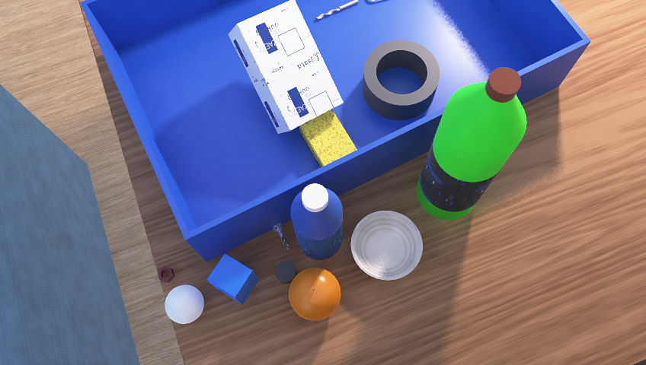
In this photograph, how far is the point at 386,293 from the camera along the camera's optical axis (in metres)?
0.775

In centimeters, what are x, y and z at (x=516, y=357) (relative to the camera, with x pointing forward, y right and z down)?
(74.1, 25.5, 23.1)

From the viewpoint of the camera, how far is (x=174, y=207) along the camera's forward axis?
2.299 feet

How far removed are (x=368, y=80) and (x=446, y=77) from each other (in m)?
0.139

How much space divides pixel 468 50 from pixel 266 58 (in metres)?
0.339

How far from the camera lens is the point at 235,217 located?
2.291ft

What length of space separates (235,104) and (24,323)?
0.546m

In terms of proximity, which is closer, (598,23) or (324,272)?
(324,272)

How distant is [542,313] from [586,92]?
357 millimetres

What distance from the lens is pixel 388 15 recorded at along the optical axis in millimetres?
934

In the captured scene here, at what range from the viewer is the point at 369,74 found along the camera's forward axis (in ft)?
2.754

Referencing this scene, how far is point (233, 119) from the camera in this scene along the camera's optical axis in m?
0.873

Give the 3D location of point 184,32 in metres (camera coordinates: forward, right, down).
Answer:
(0.933, -0.228, -0.249)

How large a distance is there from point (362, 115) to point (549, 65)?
10.74 inches

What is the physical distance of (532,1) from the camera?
32.82 inches

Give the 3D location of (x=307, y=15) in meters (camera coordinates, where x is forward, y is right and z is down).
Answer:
(0.938, -0.026, -0.278)

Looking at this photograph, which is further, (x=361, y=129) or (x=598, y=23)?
(x=598, y=23)

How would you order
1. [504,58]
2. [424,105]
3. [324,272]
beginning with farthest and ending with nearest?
[504,58] > [424,105] > [324,272]

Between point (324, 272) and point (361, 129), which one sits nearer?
point (324, 272)

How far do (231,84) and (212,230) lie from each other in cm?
29.1

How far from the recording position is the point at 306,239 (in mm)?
698

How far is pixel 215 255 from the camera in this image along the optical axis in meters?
0.790

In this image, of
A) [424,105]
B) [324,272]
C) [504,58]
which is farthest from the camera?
[504,58]
